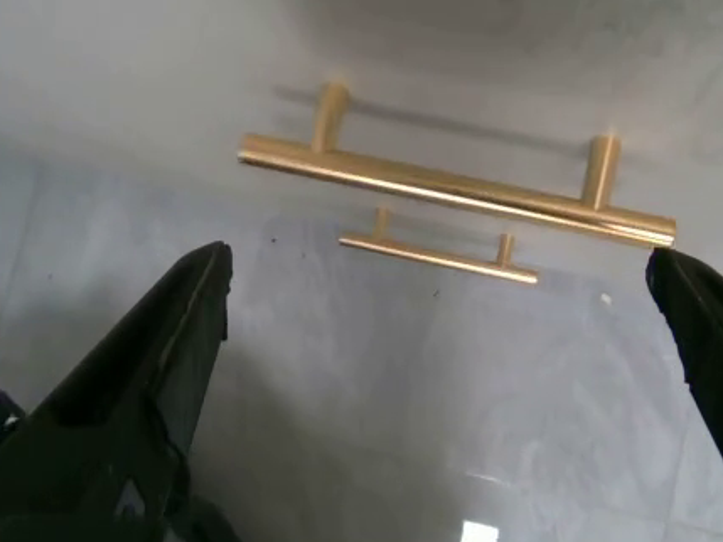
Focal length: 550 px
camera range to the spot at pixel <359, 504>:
0.590 meters
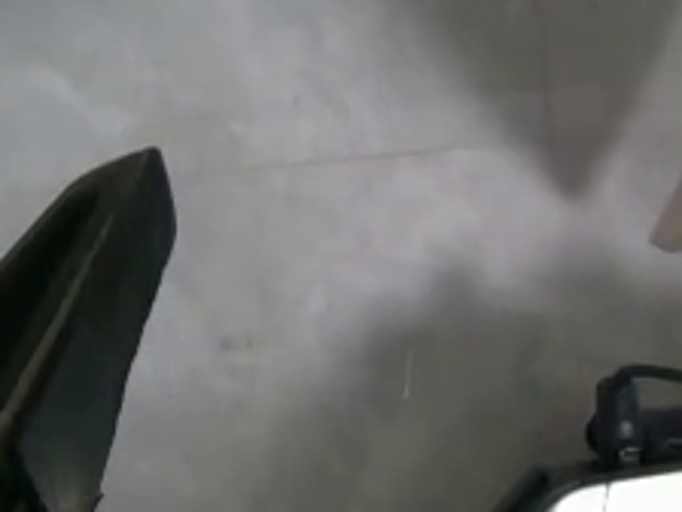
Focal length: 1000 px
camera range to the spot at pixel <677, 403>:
0.527 meters
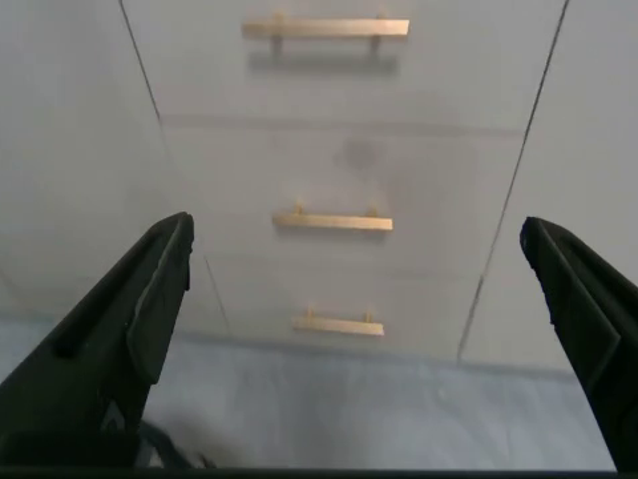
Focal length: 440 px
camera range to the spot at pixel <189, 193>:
0.557 meters
